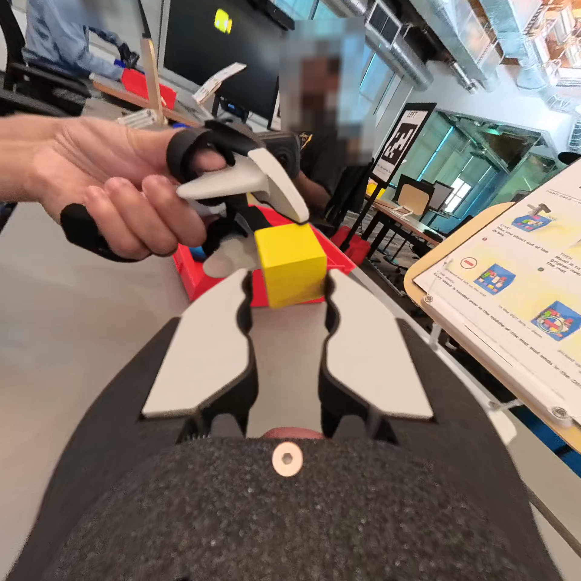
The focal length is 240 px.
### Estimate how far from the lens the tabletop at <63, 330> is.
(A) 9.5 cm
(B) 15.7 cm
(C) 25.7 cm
C

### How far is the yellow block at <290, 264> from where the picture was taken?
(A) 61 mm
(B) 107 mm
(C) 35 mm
B

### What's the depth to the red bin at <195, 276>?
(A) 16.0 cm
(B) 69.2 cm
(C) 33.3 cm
C

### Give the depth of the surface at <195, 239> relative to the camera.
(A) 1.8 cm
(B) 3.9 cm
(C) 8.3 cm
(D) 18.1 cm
D

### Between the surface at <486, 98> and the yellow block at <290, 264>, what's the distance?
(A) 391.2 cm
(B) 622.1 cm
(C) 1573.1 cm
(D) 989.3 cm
B

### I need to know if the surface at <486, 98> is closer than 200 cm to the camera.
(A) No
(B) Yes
A

